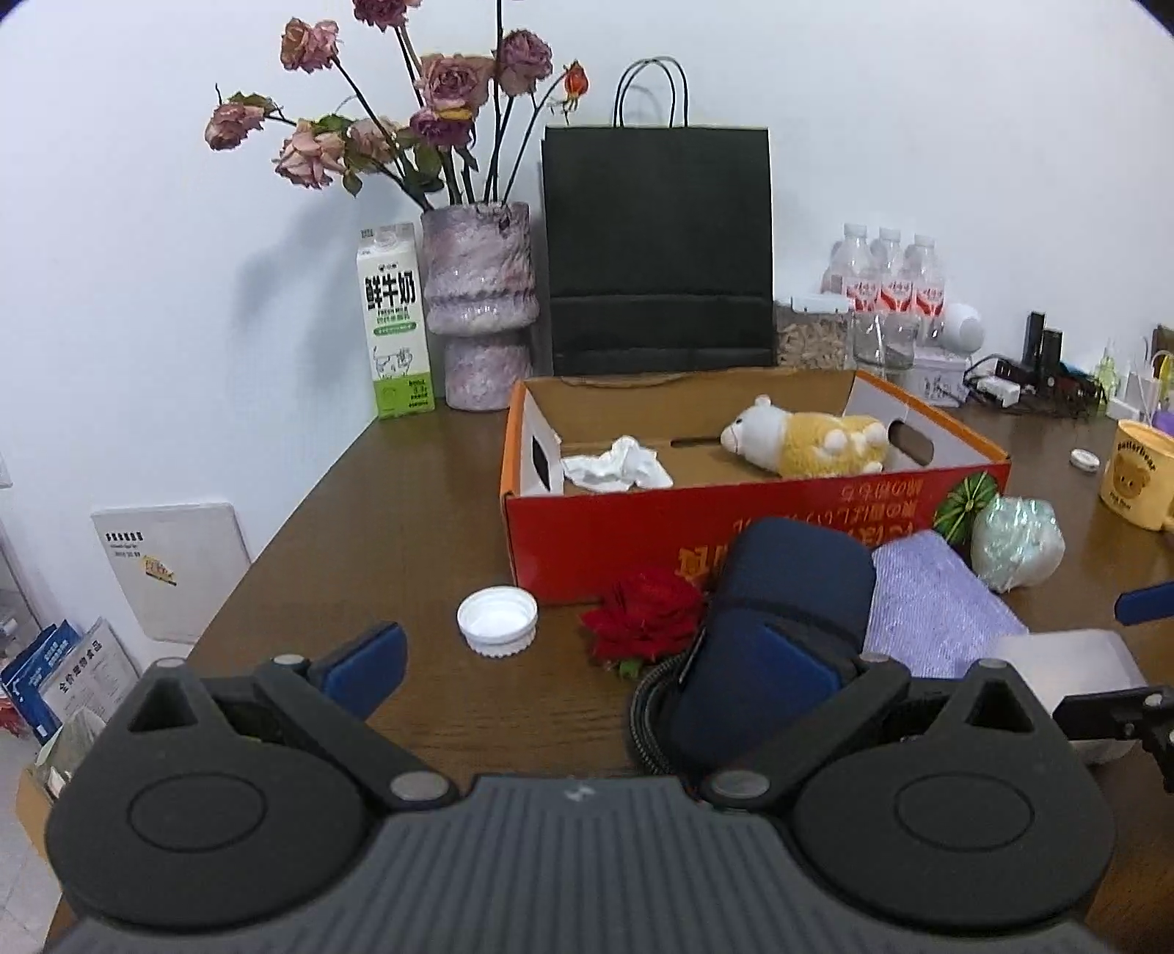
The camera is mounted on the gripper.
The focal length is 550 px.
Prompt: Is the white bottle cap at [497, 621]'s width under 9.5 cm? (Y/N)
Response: Y

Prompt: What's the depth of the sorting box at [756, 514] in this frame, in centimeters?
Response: The camera is 27.9 cm from the sorting box at [756, 514].

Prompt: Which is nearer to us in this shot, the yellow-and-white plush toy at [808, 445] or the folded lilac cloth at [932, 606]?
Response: The folded lilac cloth is closest.

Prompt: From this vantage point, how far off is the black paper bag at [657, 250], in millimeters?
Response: Around 561 mm.

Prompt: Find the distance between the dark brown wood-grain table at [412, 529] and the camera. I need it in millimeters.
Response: Roughly 392 mm.

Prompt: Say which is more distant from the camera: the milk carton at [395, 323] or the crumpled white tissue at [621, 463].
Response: The milk carton is the more distant one.

